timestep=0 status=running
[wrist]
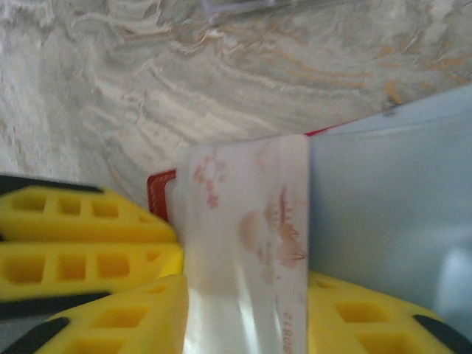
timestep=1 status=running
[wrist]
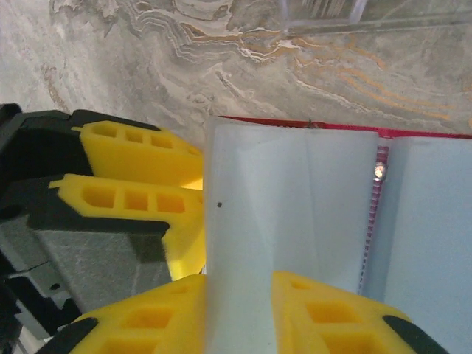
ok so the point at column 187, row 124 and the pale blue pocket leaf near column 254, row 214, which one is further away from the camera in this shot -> the point at column 187, row 124
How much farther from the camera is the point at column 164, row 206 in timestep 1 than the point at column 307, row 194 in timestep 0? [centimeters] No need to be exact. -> 3 centimetres
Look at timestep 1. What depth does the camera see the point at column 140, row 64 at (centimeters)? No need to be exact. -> ~18 centimetres
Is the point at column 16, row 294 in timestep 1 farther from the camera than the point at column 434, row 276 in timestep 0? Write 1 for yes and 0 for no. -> 1
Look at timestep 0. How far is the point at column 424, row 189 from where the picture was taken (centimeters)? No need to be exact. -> ~7 centimetres
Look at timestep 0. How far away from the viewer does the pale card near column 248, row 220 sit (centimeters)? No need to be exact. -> ~9 centimetres
